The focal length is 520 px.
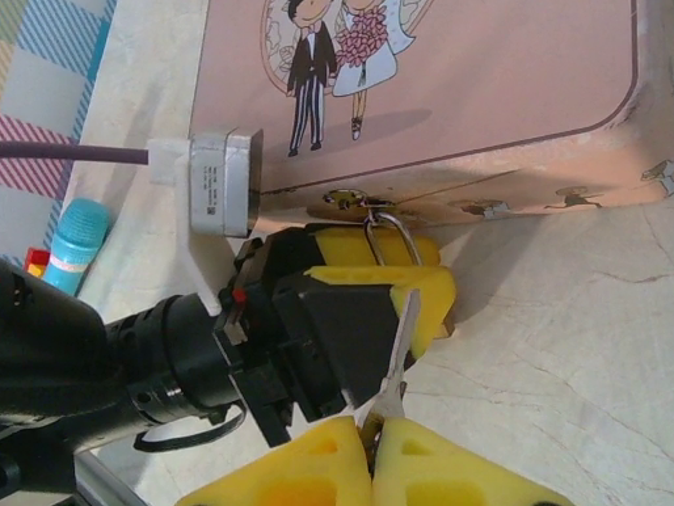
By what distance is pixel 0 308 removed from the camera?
175 mm

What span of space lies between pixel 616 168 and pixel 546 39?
49 millimetres

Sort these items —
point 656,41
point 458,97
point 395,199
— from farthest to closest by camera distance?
point 395,199 → point 458,97 → point 656,41

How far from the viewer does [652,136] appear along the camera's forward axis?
15.8cm

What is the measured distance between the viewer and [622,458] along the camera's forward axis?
201 millimetres

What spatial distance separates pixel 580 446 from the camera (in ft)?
0.697

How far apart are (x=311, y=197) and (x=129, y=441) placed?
328 millimetres

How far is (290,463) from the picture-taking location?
0.075 meters

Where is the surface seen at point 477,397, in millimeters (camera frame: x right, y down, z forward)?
(69, 71, 247)

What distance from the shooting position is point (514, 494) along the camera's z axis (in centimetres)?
6.5

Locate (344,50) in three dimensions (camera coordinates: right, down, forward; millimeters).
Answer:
(3, -90, 230)

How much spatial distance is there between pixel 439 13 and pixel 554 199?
0.089m

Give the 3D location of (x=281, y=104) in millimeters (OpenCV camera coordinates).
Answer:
(-27, -73, 253)

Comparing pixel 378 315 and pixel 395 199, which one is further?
pixel 395 199

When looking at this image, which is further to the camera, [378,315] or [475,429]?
[475,429]

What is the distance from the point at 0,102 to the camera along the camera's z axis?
0.662 m

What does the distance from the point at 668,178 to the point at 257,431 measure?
279 millimetres

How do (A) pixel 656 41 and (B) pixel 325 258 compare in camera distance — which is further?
(B) pixel 325 258

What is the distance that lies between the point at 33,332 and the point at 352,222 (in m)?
0.146

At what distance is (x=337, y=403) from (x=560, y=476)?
0.101 metres

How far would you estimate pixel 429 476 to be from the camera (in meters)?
0.071

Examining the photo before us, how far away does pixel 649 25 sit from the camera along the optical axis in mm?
148

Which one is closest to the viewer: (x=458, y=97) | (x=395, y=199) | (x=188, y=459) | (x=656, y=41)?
(x=656, y=41)
